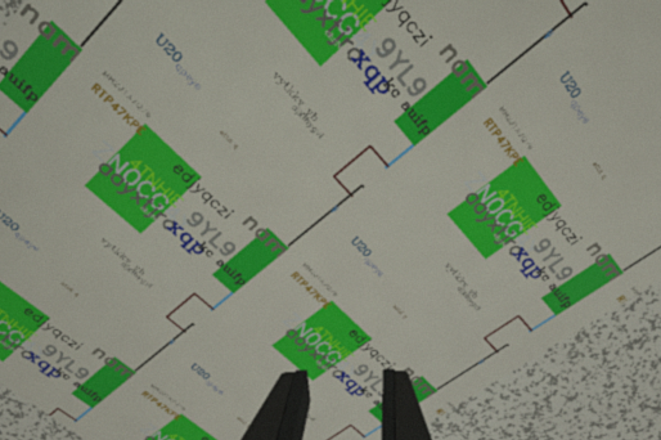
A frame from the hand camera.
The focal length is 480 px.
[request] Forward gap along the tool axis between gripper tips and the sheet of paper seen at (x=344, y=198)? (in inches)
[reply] 3 inches.
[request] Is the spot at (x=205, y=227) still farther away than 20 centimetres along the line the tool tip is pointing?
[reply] No.
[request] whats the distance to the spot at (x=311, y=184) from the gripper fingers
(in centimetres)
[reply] 9 centimetres.
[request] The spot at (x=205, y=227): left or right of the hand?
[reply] Left.
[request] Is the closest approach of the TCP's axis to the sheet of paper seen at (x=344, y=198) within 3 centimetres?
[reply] Yes.
